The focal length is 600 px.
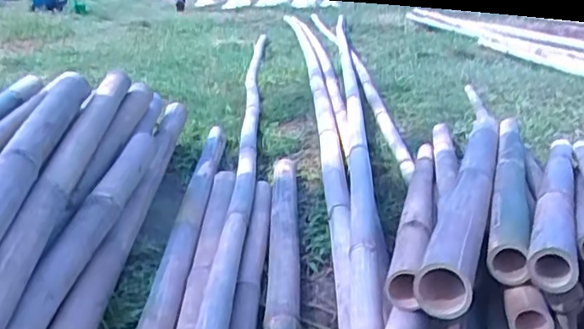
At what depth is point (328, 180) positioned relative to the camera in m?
1.56

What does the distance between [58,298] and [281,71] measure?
5.120ft

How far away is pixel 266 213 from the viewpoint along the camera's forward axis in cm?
140.2

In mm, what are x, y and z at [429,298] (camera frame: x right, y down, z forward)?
(164, 159, 707)

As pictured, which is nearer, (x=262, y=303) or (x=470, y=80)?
(x=262, y=303)

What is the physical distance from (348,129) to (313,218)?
0.43 m

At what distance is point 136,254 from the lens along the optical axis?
4.075 ft

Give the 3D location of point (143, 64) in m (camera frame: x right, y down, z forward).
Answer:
(-0.629, -0.424, 2.515)

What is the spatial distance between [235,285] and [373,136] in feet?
2.78

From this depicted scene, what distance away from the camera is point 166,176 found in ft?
5.08

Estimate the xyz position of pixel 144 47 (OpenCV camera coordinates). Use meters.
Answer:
(-0.599, -0.475, 2.425)

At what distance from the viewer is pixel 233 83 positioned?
2365mm

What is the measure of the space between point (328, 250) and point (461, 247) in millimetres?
598

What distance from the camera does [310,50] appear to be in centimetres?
274.3

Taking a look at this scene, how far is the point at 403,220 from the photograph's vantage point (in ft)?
3.40

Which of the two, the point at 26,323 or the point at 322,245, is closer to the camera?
the point at 26,323

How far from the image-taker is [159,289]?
3.696 feet

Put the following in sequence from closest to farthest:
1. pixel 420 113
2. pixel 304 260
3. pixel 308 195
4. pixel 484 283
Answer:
pixel 484 283
pixel 304 260
pixel 308 195
pixel 420 113

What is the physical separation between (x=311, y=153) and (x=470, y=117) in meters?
0.58

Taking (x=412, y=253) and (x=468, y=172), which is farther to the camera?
(x=468, y=172)

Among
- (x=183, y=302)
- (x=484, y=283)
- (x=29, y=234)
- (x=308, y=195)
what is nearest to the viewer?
(x=484, y=283)

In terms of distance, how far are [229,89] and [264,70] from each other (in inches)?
11.65

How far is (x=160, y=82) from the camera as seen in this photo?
2477mm
